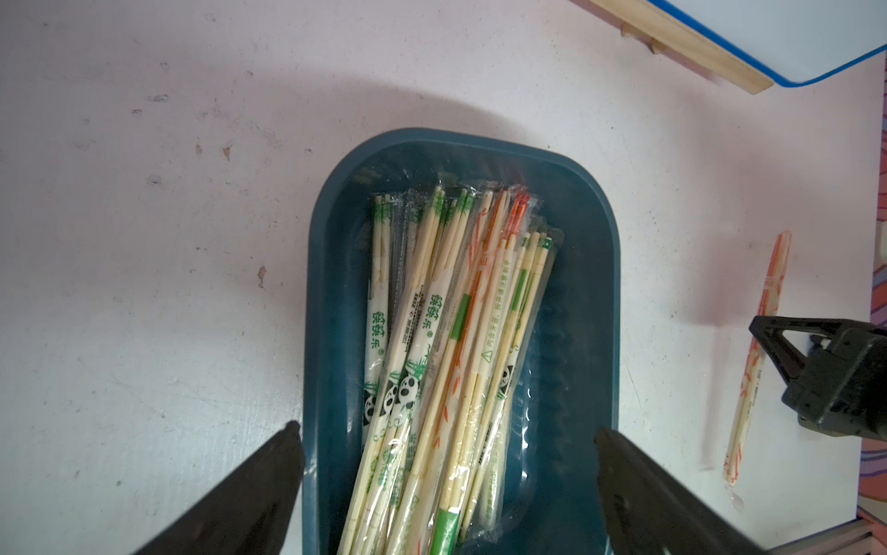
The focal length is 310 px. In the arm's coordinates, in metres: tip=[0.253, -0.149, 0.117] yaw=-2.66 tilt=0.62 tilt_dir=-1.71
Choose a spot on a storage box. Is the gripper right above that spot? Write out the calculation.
Storage box: pixel (583, 287)
Spot straight below the gripper: (387, 372)
Gap right in the image ≈ 0.120 m
Gap up in the image ≈ 0.043 m
Image right, in the arm's axes = (cos(yaw), sin(yaw)) = (cos(-2.66), sin(-2.66)) = (-0.886, -0.463)
Image up, in the arm's axes = (-sin(yaw), cos(yaw)) = (0.463, -0.886)
Move = gap right × image right + gap up × image up = 0.120 × (-0.886, -0.463) + 0.043 × (0.463, -0.886) = (-0.086, -0.094) m
Target = tip + move = (0.253, -0.149) + (-0.086, -0.094) = (0.167, -0.243) m
Length of the move = √((-0.086)² + (-0.094)²) = 0.127 m
Lined up (within 0.02 m)? 0.127 ≥ 0.02, so no
